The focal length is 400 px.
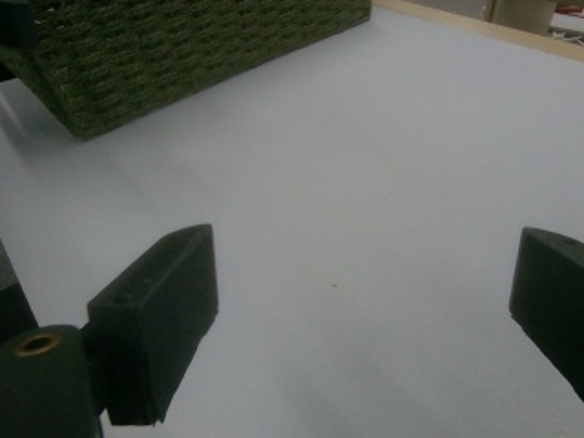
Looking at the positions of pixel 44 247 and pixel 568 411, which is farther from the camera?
pixel 44 247

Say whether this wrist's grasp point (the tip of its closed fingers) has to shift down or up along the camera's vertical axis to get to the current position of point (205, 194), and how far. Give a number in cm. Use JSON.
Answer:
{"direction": "up", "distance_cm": 2.4}

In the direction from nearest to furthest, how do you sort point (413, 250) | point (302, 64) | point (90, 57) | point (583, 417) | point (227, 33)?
point (583, 417) → point (413, 250) → point (90, 57) → point (227, 33) → point (302, 64)

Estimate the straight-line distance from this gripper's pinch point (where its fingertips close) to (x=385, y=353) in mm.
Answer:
103

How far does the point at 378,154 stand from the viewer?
0.301 m

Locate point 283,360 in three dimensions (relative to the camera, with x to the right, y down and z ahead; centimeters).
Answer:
(-0.4, 6.9, 19.6)

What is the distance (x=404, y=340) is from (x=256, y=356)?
74 millimetres

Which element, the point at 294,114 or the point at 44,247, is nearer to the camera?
the point at 44,247

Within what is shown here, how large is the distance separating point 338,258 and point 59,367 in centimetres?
18.6

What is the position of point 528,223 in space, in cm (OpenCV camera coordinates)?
(14.8, 0.3, 23.5)

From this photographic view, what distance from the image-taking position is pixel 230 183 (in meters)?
0.297

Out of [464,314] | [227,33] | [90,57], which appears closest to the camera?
[464,314]

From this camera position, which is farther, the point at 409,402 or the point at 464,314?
the point at 464,314

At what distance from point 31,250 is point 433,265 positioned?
253 mm

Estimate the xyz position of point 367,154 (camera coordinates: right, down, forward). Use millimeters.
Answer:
(59, -50, 303)

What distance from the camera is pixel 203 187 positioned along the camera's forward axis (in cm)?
29.8

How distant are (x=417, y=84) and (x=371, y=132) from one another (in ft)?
0.301

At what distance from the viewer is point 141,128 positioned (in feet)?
1.199

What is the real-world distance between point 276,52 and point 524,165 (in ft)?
0.945

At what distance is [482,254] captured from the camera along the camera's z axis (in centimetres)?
22.4

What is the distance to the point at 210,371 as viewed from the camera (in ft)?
0.643

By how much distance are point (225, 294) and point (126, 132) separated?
21.0cm

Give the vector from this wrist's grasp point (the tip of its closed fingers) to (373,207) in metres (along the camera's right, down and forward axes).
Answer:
(0.036, -0.015, 0.151)

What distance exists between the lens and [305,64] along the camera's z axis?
1.398ft

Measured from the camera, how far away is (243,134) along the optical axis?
0.342 meters

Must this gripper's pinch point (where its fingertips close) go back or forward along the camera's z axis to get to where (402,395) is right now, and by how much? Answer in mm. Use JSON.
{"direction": "forward", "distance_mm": 64}

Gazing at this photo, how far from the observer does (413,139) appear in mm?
310
